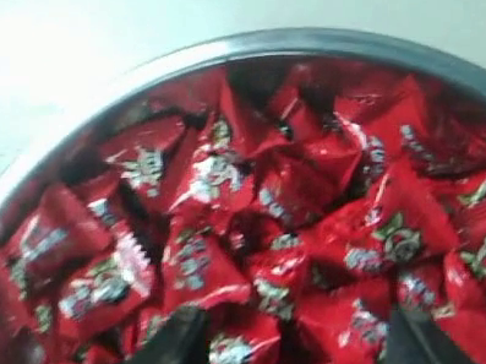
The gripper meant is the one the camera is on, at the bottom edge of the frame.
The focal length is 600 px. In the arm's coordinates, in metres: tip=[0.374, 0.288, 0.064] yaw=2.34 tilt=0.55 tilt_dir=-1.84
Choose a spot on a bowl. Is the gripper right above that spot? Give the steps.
Bowl: pixel (316, 41)
Going straight down, the gripper lands at: (345, 325)
Error right in the picture ≈ -0.011 m
Error up in the picture ≈ 0.081 m
Picture right, in the arm's axes = (cos(yaw), sin(yaw)) = (cos(2.34), sin(2.34)) = (-0.696, 0.718)
Picture up, in the arm's axes = (-sin(yaw), cos(yaw)) = (-0.718, -0.696)
Move = error right × picture right + error up × picture up = -0.011 × (-0.696, 0.718) + 0.081 × (-0.718, -0.696) = (-0.051, -0.064) m
Goal = tip + move = (0.374, 0.288) + (-0.051, -0.064) = (0.323, 0.224) m
Distance to move = √((-0.051)² + (-0.064)²) = 0.082 m
Lined up (within 0.02 m)? 0.082 ≥ 0.02, so no
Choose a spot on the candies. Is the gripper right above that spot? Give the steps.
Candies: pixel (383, 233)
Going straight down, the gripper lands at: (345, 325)
Error right in the picture ≈ 0.009 m
Error up in the picture ≈ 0.026 m
Picture right, in the arm's axes = (cos(yaw), sin(yaw)) = (cos(2.34), sin(2.34)) = (-0.696, 0.718)
Picture up, in the arm's axes = (-sin(yaw), cos(yaw)) = (-0.718, -0.696)
Move = error right × picture right + error up × picture up = 0.009 × (-0.696, 0.718) + 0.026 × (-0.718, -0.696) = (-0.025, -0.012) m
Goal = tip + move = (0.374, 0.288) + (-0.025, -0.012) = (0.349, 0.276) m
Distance to move = √((-0.025)² + (-0.012)²) = 0.028 m
Lined up (within 0.02 m)? 0.028 ≥ 0.02, so no
